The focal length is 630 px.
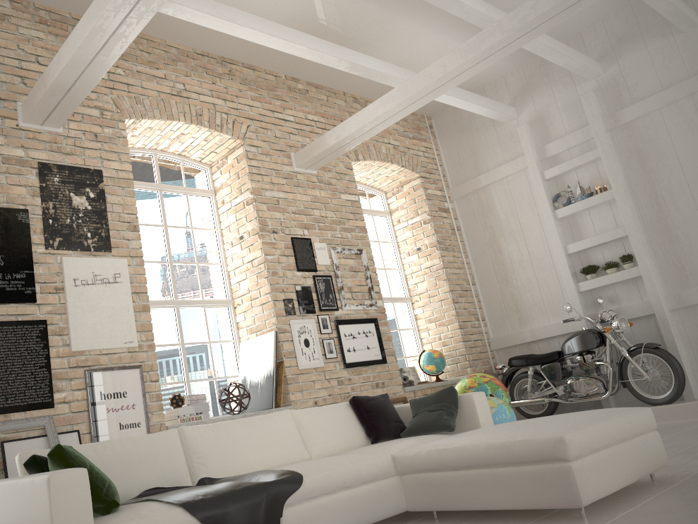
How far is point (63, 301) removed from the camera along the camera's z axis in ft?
15.7

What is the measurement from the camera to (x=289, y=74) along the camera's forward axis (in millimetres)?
7730

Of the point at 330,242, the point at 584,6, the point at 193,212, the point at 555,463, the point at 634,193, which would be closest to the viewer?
the point at 555,463

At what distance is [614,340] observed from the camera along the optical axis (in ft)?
24.9

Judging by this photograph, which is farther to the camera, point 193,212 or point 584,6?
point 193,212

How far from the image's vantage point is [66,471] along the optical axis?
247 cm

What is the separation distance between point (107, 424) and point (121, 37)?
9.60 ft

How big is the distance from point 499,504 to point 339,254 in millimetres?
4272

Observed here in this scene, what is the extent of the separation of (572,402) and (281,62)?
5305 millimetres

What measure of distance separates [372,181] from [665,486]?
6.12 meters

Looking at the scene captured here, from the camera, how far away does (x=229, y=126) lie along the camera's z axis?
22.1 ft

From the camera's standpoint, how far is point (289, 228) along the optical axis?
693 cm

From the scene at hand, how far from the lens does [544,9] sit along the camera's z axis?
17.5ft

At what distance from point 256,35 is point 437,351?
4.72 meters

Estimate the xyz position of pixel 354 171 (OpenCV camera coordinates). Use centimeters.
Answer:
(7, -124, 868)

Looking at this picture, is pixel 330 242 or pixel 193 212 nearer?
pixel 193 212

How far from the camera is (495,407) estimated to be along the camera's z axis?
614 cm

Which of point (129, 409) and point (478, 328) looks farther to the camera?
point (478, 328)

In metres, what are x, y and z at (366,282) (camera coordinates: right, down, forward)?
(0.20, 0.24, 7.59)

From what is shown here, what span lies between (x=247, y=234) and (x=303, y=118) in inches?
72.6

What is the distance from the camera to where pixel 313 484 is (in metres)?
3.38

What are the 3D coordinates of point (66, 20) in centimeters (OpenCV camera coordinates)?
(-265, -228, 561)

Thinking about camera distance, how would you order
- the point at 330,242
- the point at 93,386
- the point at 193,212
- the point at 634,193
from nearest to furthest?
the point at 93,386 < the point at 193,212 < the point at 330,242 < the point at 634,193
